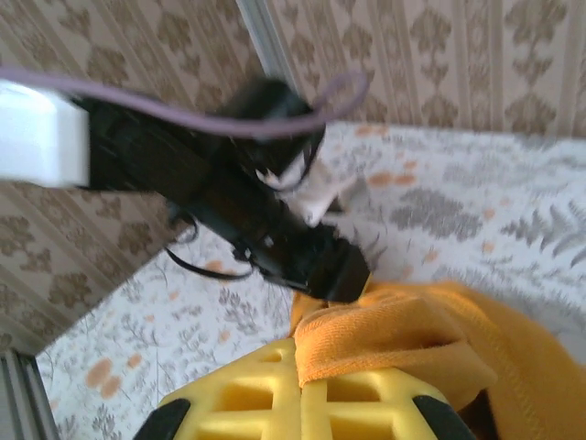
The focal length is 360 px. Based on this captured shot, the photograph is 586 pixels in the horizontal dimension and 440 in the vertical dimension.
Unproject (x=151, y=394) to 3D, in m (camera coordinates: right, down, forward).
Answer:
(-0.172, 0.208, 0.422)

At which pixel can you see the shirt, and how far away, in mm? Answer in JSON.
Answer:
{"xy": [412, 331], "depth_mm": 83}

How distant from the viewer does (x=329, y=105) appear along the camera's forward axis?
801mm

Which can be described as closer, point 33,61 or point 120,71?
point 33,61

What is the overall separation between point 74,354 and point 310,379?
59.0cm

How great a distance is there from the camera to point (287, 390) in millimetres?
66

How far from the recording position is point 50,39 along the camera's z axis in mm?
532

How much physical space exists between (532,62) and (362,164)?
11.00 inches

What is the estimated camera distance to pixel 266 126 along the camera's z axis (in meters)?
0.247

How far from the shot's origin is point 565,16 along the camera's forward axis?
1.408 ft

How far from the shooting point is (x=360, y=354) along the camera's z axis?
7.4cm

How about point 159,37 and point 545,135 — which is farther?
point 159,37

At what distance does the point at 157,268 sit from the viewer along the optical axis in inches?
24.36

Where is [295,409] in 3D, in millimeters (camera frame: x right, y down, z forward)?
(0, 32, 60)

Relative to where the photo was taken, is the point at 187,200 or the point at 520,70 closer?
the point at 187,200

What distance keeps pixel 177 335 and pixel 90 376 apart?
13.2 centimetres

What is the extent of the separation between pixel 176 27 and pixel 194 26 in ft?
0.123

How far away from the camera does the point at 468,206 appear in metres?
0.467
